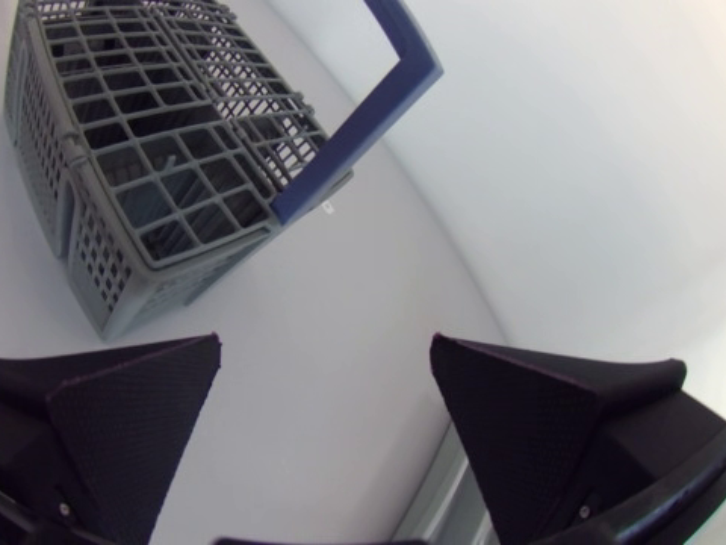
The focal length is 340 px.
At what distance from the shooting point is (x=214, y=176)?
0.402ft

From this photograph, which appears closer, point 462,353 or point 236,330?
point 462,353

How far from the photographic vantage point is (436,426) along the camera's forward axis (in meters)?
0.36

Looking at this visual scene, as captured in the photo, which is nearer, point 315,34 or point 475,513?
point 475,513

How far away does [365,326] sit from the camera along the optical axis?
0.34 m

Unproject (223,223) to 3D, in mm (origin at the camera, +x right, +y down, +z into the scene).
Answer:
(-52, -18, 120)

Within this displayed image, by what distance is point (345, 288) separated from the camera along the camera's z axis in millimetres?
344

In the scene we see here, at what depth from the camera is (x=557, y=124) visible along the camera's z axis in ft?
1.54

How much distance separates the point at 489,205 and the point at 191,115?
1.797 feet

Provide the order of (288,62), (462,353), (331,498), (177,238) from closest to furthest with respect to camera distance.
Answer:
(462,353) < (177,238) < (331,498) < (288,62)

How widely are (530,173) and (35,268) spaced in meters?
0.64

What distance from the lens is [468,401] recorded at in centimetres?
8.5

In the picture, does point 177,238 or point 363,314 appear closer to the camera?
point 177,238

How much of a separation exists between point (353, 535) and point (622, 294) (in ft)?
2.03

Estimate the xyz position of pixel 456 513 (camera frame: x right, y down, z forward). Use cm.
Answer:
(10.9, 26.7, 30.3)

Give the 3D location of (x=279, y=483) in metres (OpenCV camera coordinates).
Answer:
(-0.055, 0.149, 0.203)

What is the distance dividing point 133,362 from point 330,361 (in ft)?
0.80

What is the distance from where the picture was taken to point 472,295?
1.971 ft

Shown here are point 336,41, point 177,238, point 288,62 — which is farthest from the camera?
point 336,41

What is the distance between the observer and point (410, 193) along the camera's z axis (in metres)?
0.58

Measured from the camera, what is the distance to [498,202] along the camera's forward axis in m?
0.57

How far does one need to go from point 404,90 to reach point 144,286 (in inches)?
4.19

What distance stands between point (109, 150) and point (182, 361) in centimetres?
8.0
